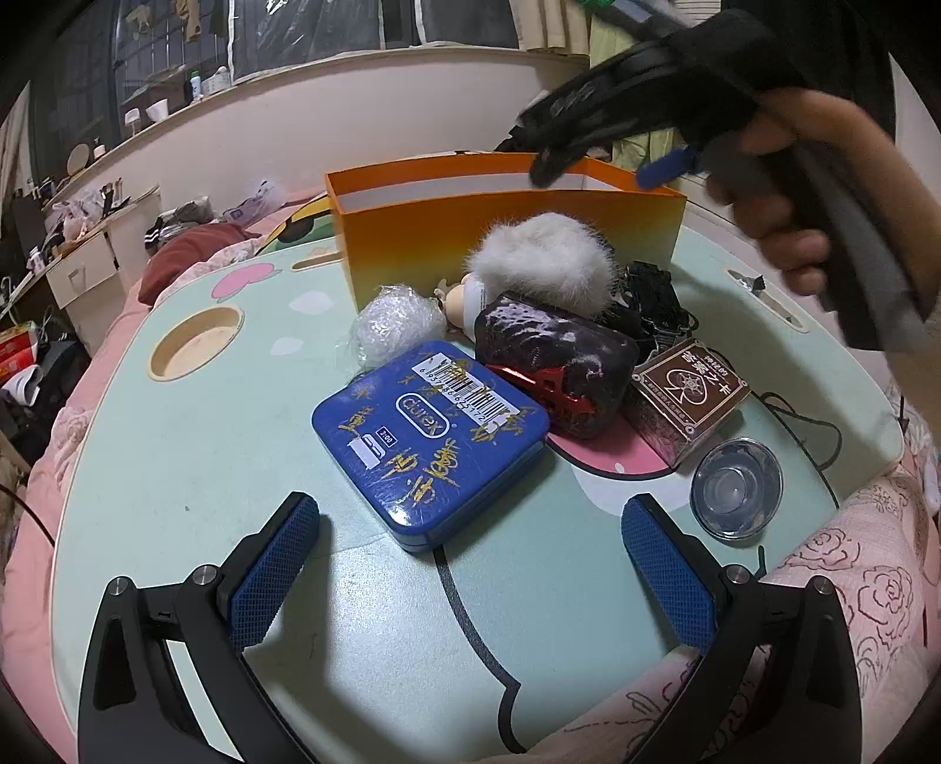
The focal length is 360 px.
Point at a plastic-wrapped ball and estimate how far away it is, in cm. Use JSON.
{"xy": [393, 327], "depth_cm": 14.1}
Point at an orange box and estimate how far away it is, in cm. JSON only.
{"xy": [411, 230], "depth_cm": 15.2}
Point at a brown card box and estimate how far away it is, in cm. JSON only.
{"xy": [688, 393], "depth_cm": 12.6}
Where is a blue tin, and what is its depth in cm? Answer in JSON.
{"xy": [429, 441], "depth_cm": 10.9}
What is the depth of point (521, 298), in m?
0.13
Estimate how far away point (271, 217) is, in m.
1.05
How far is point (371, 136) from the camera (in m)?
1.08
